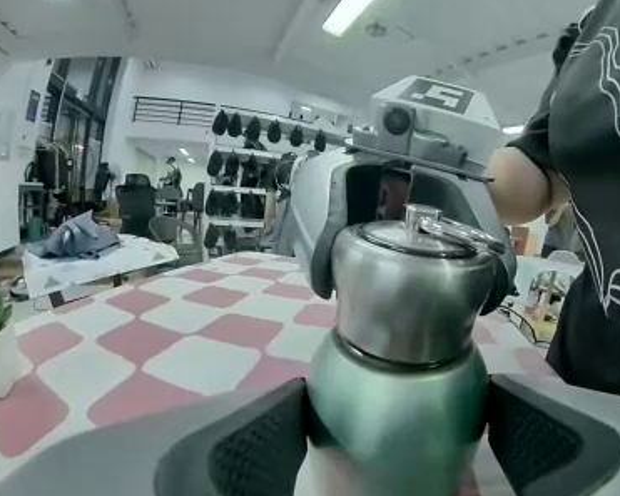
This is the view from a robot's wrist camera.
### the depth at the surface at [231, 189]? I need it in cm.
Maybe 285.9 centimeters.

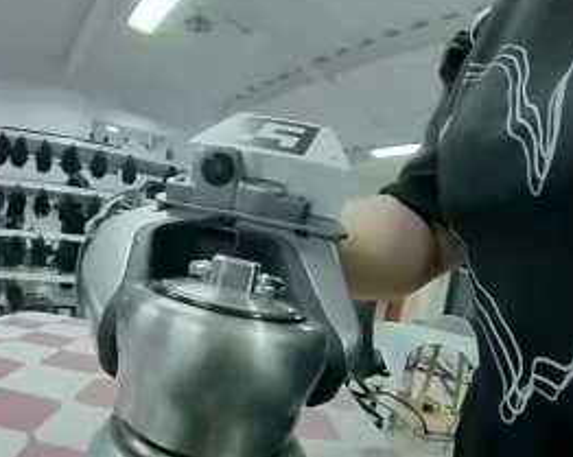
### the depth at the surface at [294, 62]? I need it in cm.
Maybe 307.2 centimeters.

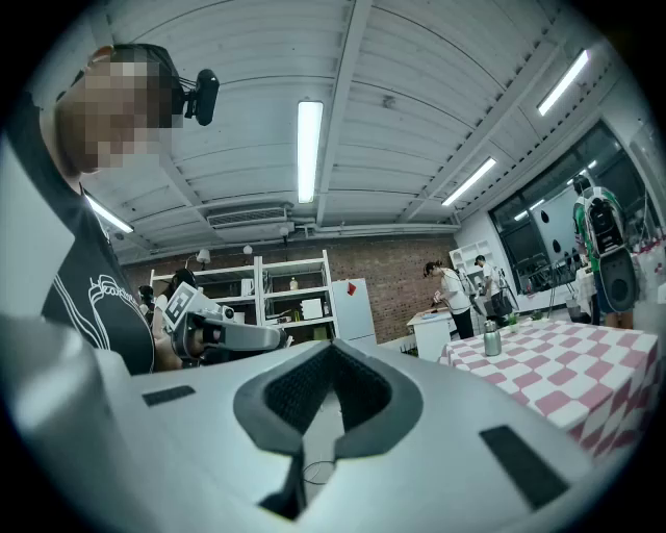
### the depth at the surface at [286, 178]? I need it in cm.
Maybe 198.3 centimeters.

